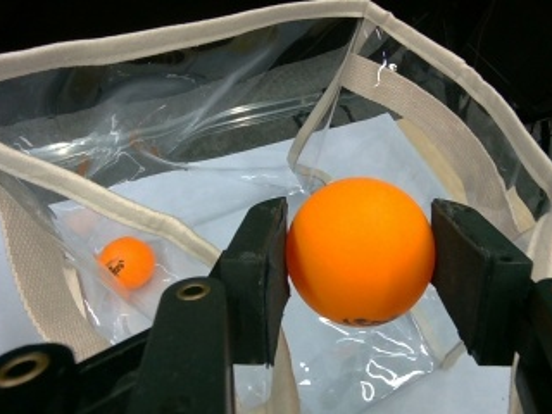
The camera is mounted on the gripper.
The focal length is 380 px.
Operator: Does a rightward nudge carry the orange ball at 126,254 away from the centre or toward the centre of the image? Format: JSON
Robot: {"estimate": "toward the centre"}
Operator: Suppose the orange ball gets flicked horizontally so it crosses the whole picture before leaving. Does it go left or right? Format: JSON
Robot: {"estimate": "right"}
Operator: Suppose the lens faces south horizontally: is the bag at 140,131 more to the west or east of the image centre? Format: JSON
Robot: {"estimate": "east"}
